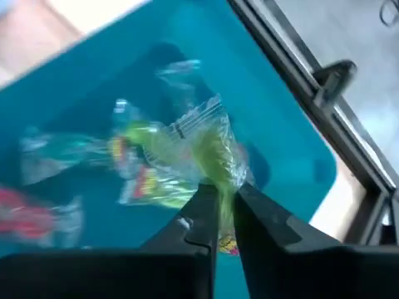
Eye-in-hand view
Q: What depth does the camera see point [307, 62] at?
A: About 29.9 cm.
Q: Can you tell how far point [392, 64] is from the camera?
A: About 191.3 cm.
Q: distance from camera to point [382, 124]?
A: About 178.5 cm.
